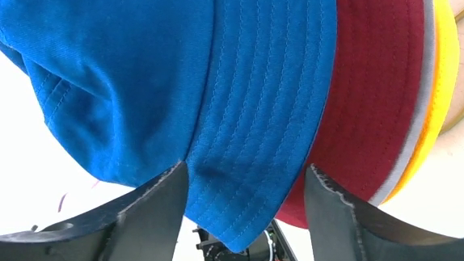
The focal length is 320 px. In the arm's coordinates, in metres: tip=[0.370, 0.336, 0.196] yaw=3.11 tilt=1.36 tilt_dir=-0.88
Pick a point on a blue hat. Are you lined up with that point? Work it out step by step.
Blue hat: pixel (167, 50)
Spot straight below the gripper: (245, 170)
Gap right in the image ≈ 0.003 m
Gap up in the image ≈ 0.053 m
Image right, in the arm's axes = (cos(yaw), sin(yaw)) = (cos(3.11), sin(3.11)) = (-1.000, 0.032)
Image up, in the arm's axes = (-sin(yaw), cos(yaw)) = (-0.032, -1.000)
Move = gap right × image right + gap up × image up = 0.003 × (-1.000, 0.032) + 0.053 × (-0.032, -1.000) = (-0.005, -0.053) m
Goal = tip + move = (0.370, 0.336) + (-0.005, -0.053) = (0.365, 0.283) m
Distance to move = √((-0.005)² + (-0.053)²) = 0.053 m
Lined up (within 0.02 m)? 0.053 ≥ 0.02, so no
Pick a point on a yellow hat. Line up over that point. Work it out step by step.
Yellow hat: pixel (448, 45)
Spot straight below the gripper: (245, 170)
Gap right in the image ≈ 0.025 m
Gap up in the image ≈ 0.061 m
Image right, in the arm's axes = (cos(yaw), sin(yaw)) = (cos(3.11), sin(3.11)) = (-1.000, 0.032)
Image up, in the arm's axes = (-sin(yaw), cos(yaw)) = (-0.032, -1.000)
Move = gap right × image right + gap up × image up = 0.025 × (-1.000, 0.032) + 0.061 × (-0.032, -1.000) = (-0.027, -0.060) m
Goal = tip + move = (0.370, 0.336) + (-0.027, -0.060) = (0.343, 0.276) m
Distance to move = √((-0.027)² + (-0.060)²) = 0.066 m
Already lined up (within 0.02 m)? 0.066 ≥ 0.02, so no
